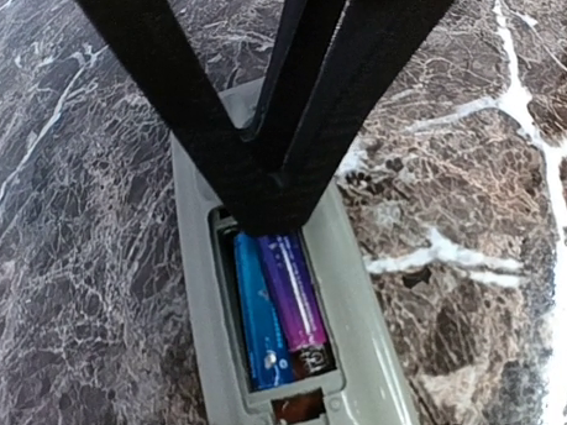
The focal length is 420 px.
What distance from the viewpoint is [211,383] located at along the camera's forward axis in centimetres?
9.6

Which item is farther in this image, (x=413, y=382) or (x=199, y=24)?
(x=199, y=24)

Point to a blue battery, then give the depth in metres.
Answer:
[251, 313], 0.102 metres

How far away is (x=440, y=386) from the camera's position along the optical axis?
0.327 ft

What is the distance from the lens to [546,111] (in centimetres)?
13.2

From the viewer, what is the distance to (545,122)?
130 mm

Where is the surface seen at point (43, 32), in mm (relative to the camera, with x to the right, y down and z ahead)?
(-181, -134, 265)

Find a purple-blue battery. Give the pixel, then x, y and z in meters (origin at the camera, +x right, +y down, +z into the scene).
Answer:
[299,300], at (0.004, 0.021, 0.098)

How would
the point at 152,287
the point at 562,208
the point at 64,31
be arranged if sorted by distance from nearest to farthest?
the point at 562,208 < the point at 152,287 < the point at 64,31

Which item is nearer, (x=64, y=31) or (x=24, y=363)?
(x=24, y=363)

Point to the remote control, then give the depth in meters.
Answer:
(335, 424), 0.083 meters

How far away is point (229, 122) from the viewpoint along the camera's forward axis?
0.075m

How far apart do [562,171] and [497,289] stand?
0.164ft

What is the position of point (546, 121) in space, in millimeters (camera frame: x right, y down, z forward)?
(94, -34, 130)

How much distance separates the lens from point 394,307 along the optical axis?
0.114 meters

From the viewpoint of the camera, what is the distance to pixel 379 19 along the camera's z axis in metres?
0.065

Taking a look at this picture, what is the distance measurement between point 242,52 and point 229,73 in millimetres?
14

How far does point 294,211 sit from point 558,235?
0.083 metres

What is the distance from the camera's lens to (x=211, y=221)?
116 millimetres
